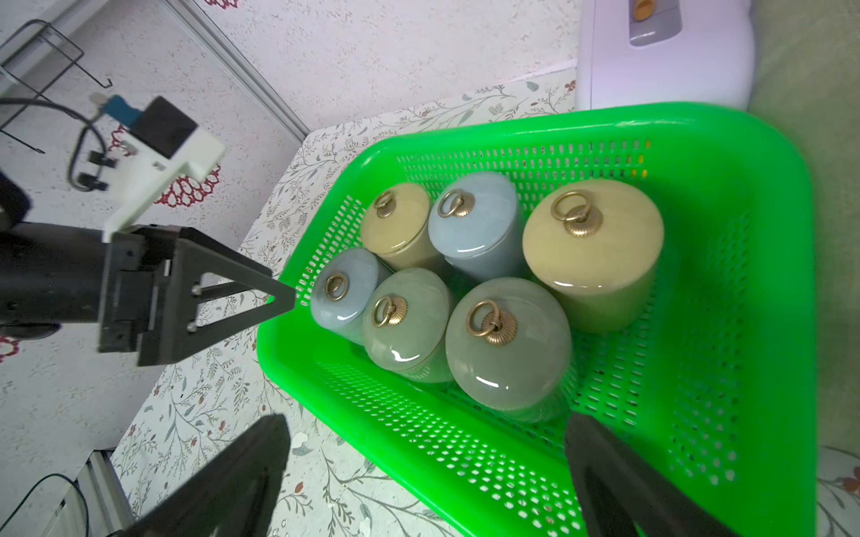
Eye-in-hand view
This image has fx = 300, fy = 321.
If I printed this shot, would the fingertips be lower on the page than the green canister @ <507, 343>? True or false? true
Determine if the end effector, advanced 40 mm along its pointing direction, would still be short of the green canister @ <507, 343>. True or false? true
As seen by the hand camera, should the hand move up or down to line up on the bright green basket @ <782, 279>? up
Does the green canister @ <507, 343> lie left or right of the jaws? right
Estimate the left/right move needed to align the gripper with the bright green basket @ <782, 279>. right by 160 mm
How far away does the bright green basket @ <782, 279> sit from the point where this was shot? 135 mm
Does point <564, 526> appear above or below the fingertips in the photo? below
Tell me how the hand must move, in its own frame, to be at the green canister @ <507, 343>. right by 47 mm, down by 31 mm, forward by 76 mm
